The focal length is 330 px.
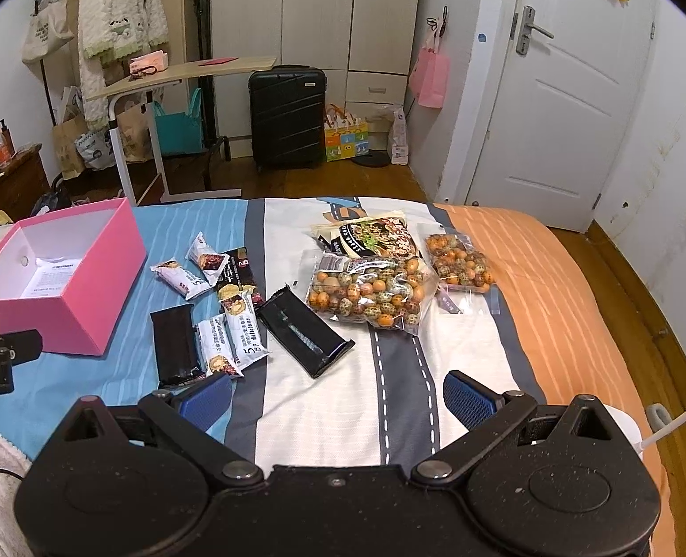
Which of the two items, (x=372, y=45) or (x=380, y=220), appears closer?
(x=380, y=220)

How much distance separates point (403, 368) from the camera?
352 millimetres

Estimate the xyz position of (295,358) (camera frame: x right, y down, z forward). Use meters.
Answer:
(-0.054, 0.090, 0.364)

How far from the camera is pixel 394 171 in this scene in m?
1.740

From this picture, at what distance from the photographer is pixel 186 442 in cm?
6.0

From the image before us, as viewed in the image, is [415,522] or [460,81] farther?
[460,81]

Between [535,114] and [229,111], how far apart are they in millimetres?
1483

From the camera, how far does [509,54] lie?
937 mm

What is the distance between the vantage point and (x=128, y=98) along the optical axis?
1230 millimetres

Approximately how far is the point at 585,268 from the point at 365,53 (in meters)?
1.578

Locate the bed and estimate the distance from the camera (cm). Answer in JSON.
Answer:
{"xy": [518, 277], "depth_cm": 47.7}

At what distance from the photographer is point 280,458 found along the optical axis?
0.270 m

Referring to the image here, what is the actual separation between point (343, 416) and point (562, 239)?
1692mm

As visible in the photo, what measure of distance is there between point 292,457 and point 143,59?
1241 mm

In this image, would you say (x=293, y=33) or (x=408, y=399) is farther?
(x=293, y=33)

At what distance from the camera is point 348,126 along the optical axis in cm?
166.4

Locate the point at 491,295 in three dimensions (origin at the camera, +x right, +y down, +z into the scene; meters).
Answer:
(0.216, 0.023, 0.446)

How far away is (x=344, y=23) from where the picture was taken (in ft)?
4.326
